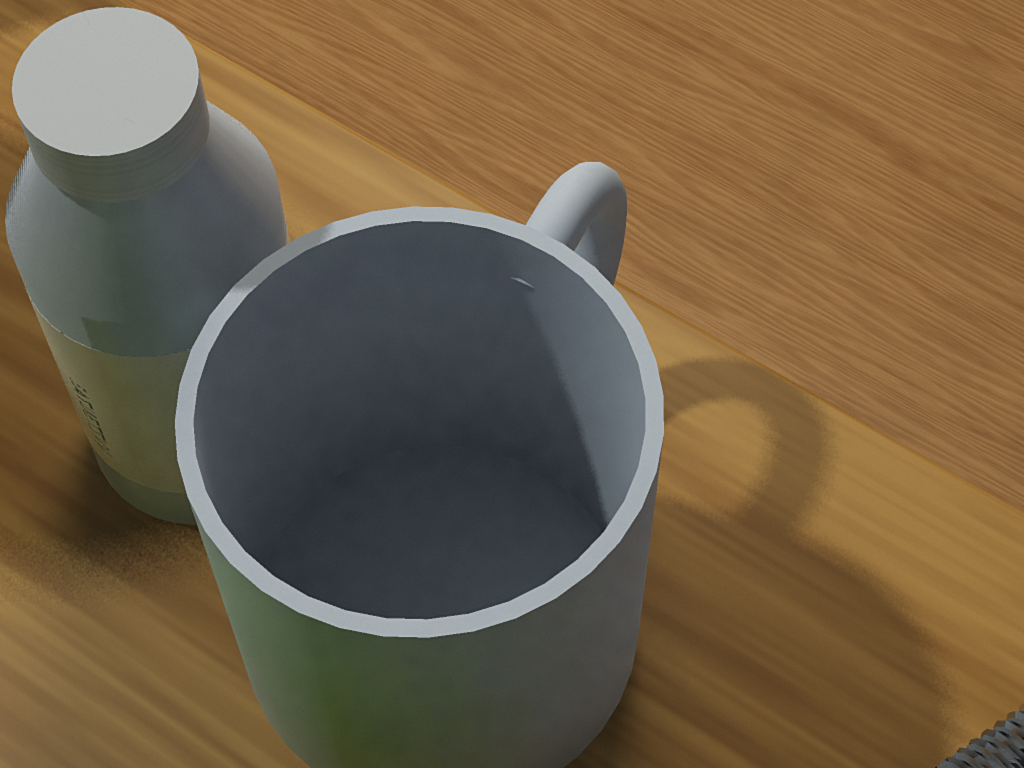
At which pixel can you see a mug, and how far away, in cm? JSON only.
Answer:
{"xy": [432, 480], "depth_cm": 41.5}

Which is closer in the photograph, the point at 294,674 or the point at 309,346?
the point at 294,674

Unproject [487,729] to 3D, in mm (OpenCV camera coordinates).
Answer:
(-4, 60, 349)

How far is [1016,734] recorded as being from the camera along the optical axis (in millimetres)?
368

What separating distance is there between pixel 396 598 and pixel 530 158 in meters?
0.861

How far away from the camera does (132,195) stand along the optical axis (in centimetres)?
32.7

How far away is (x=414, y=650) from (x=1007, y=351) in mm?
915

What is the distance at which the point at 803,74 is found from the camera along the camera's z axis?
50.13 inches

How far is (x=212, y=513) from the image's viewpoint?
1.046ft

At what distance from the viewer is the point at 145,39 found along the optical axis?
32.8cm

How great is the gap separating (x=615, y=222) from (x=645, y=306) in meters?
0.056

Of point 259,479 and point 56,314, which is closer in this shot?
point 56,314

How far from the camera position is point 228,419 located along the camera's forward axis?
1.162 feet

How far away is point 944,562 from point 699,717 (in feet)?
0.200

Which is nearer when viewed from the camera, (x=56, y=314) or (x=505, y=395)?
(x=56, y=314)

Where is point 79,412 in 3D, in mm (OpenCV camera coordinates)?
(-84, 6, 392)

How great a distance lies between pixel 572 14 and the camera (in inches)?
51.11

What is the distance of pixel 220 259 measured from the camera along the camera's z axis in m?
0.343
